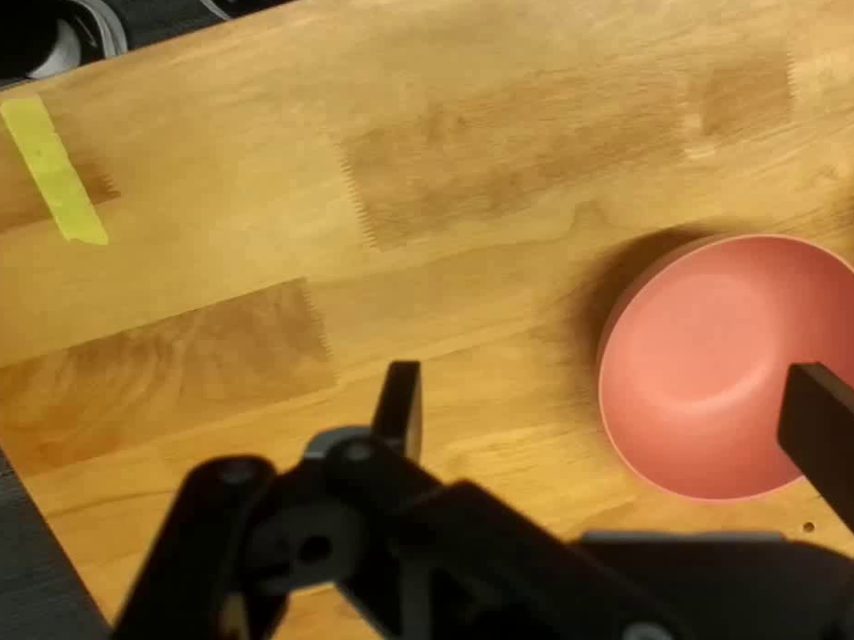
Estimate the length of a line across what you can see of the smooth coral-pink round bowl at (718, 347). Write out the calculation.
Real size ~ 17.8 cm
Edge pixels: (634, 471), (830, 252)
Size in pixels = sqrt((830 - 634)**2 + (471 - 252)**2) = 294 px
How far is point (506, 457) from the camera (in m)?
0.47
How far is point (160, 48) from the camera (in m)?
0.37
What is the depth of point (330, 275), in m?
0.42
